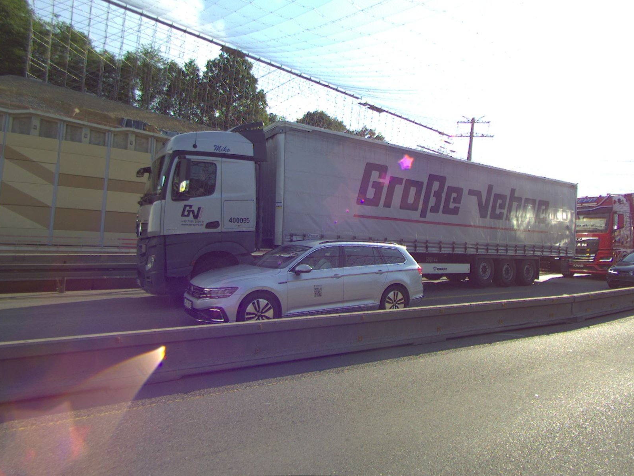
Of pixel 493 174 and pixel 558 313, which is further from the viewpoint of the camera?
pixel 493 174

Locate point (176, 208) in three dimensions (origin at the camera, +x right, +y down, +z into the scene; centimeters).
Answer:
(-287, -59, 785)

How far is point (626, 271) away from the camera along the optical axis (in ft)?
46.3

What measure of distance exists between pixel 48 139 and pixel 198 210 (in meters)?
45.7

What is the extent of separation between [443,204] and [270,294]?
25.8 ft

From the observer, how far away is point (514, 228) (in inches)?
560

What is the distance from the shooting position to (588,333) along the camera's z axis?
22.0 feet

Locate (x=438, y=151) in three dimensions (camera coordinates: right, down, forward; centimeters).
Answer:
(362, -247, 1176)

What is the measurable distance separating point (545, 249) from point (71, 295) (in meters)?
15.9

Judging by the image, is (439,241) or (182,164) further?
(439,241)

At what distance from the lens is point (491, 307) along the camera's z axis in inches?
268

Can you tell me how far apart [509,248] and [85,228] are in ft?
147

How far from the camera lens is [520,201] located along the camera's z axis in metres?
14.4

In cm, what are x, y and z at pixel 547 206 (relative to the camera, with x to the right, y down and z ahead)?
(887, -117, 1535)

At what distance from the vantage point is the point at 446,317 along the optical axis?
627 centimetres

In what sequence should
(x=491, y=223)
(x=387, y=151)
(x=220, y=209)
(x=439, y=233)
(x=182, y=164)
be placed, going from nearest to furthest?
(x=182, y=164) < (x=220, y=209) < (x=387, y=151) < (x=439, y=233) < (x=491, y=223)

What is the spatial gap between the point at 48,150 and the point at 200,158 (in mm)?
44928

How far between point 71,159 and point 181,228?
4491cm

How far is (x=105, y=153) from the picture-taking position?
46176 millimetres

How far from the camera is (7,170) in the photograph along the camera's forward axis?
4044 cm

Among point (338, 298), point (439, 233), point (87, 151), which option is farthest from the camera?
point (87, 151)

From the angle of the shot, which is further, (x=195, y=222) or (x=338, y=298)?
(x=195, y=222)

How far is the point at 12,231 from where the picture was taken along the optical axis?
3678 cm
